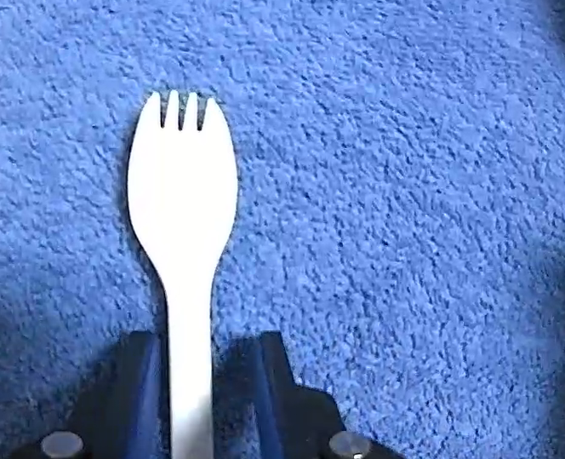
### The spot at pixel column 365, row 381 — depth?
5.6 in

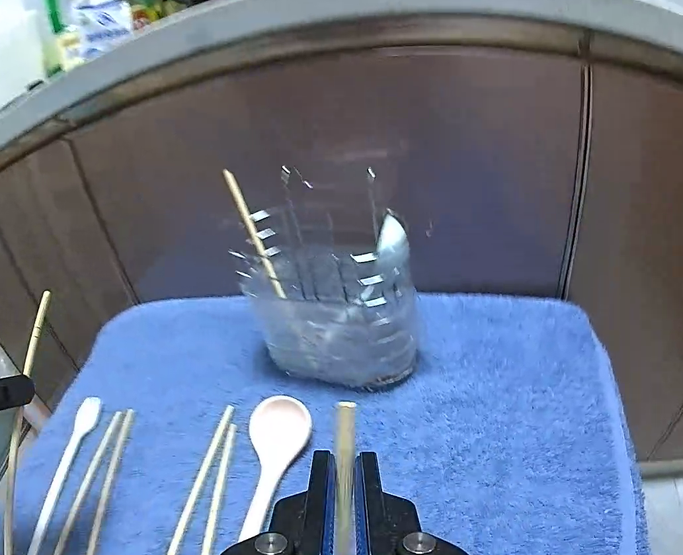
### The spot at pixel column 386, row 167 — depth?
15.0 in

